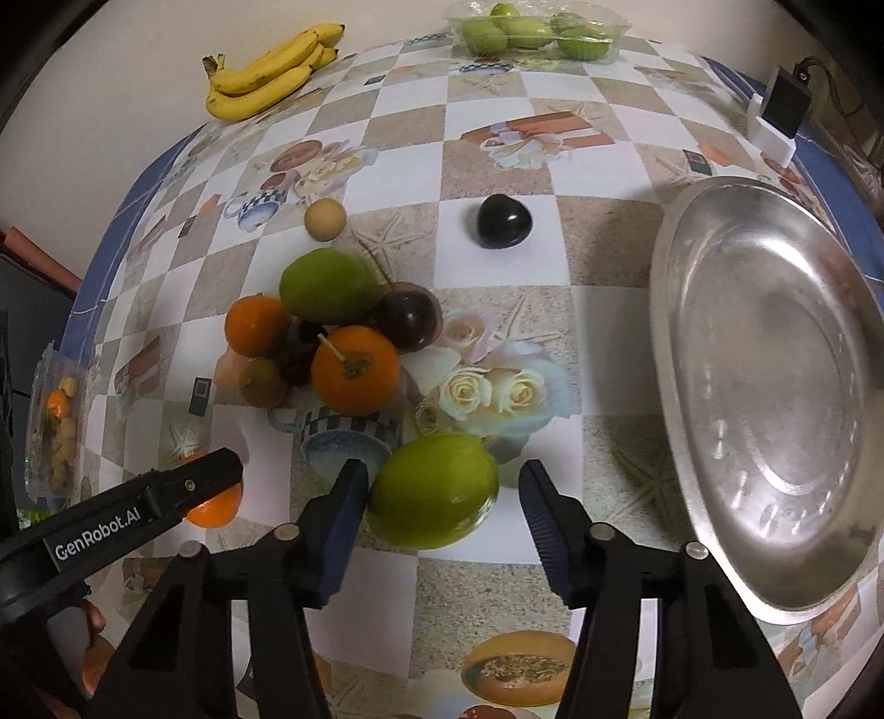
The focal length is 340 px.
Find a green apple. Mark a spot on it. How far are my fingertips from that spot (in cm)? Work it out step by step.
Where the fingertips would meet: at (442, 474), depth ≈ 12.9 cm
Green apple: at (434, 490), depth ≈ 10.3 cm
Ahead = object depth − fingertip depth = 10.3 − 12.9 = -2.6 cm
Right of the fingertips ≈ -0.3 cm
Down from the fingertips ≈ -0.2 cm
Distance = √(ahead² + right² + down²) = √((-2.6)² + (-0.3)² + (-0.2)²) = 2.6 cm
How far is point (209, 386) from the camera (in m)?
0.18
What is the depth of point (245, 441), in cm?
16.4
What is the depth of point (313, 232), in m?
0.18
